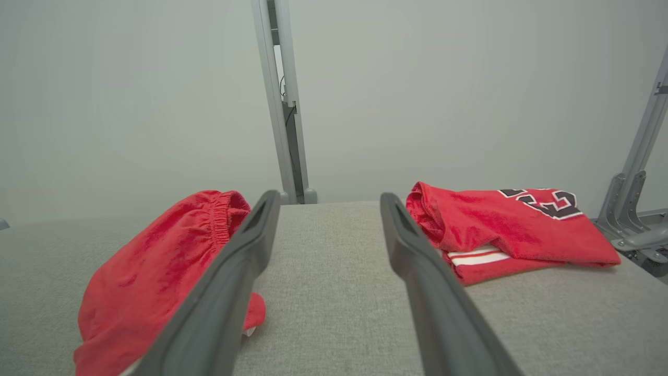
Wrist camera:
<question>Estimate the distance between the camera and the shorts at (x=157, y=272). No need to be exact.</question>
<answer>~184 mm</answer>
<question>How far is the jersey at (x=511, y=230) from me, looking through this camera? No need to be exact.</question>
<answer>~276 mm</answer>
<question>From where this photo was taken, how far away is the spot at (x=202, y=205)? No need to be exact.</question>
<answer>~275 mm</answer>
<question>What's the distance to the spot at (x=99, y=44) from the camera position? No need to be exact.</question>
<answer>~589 mm</answer>
<question>Which is at a greater distance from the camera, the spot at (x=559, y=205) or the spot at (x=282, y=163)?</question>
<answer>the spot at (x=282, y=163)</answer>
